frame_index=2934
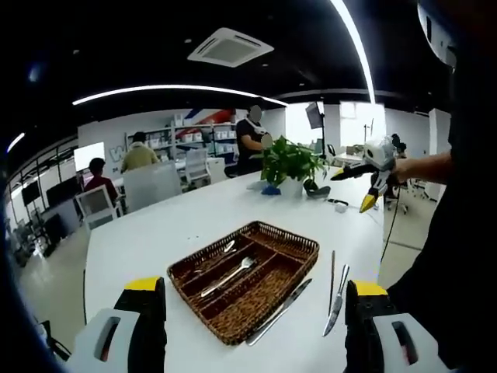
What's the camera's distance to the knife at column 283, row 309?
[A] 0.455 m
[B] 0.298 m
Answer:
B
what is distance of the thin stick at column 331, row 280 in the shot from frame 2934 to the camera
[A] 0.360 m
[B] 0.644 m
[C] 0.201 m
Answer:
A
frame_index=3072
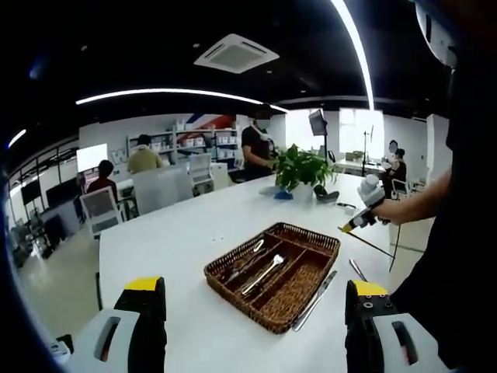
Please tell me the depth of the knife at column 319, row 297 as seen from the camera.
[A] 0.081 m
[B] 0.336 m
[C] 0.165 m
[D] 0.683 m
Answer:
B
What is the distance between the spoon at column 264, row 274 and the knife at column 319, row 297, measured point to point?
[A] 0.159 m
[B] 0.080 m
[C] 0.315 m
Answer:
A
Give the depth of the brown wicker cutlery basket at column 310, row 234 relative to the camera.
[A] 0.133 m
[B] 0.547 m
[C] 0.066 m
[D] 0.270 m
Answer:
B
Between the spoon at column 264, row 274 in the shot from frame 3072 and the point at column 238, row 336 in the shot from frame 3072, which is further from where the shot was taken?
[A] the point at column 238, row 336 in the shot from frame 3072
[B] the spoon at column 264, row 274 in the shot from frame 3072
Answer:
B
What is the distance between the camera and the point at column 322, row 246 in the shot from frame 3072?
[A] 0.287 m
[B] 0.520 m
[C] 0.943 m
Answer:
B
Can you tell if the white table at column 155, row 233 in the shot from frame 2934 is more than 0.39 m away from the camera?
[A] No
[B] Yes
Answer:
B
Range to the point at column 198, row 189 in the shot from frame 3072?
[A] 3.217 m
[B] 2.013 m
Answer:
A
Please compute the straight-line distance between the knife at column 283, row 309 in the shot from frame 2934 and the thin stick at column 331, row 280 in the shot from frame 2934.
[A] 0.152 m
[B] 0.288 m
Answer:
A
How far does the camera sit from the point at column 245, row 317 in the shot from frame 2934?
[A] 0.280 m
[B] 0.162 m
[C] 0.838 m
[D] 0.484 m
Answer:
A
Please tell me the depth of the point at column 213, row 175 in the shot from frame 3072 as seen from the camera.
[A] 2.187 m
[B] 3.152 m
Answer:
B
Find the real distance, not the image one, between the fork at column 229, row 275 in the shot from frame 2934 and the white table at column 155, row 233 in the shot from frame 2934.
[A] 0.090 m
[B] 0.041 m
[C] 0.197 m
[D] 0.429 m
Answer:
D
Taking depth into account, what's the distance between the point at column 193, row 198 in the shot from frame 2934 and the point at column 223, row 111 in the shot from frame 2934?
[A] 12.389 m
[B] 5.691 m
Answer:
B
